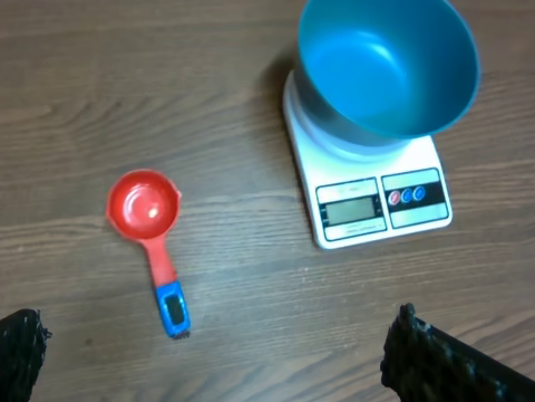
Is the scale at (373, 185) still farther away than 6 inches along the line the tool tip is pointing? Yes or no?
yes
Compute the lateral displacement of the scale at (373, 185) from the center of the fingertips. Measure in inches. No need to be exact.
Something like 6 inches to the right.
